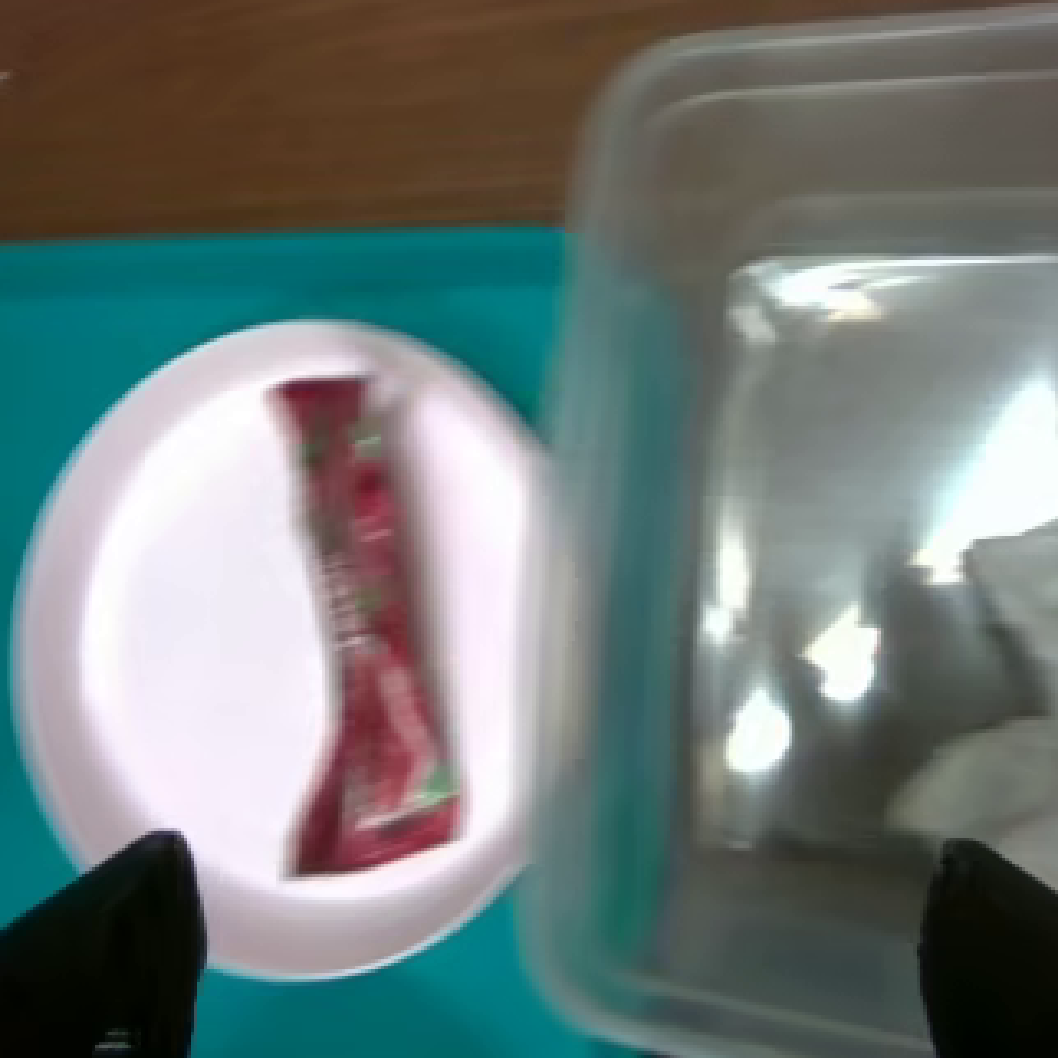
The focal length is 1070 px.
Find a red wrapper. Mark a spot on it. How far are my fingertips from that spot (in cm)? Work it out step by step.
Where the fingertips would meet: pixel (553, 896), depth ≈ 9.5 cm
Red wrapper: pixel (386, 800), depth ≈ 30.5 cm
Ahead = object depth − fingertip depth = 30.5 − 9.5 = 21.0 cm
Right of the fingertips ≈ -4.8 cm
Down from the fingertips ≈ 5.0 cm
Total distance = √(ahead² + right² + down²) = √(21.0² + (-4.8)² + 5.0²) = 22.1 cm
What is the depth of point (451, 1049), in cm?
30.0
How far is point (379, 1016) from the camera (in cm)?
30.8
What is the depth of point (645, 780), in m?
0.25
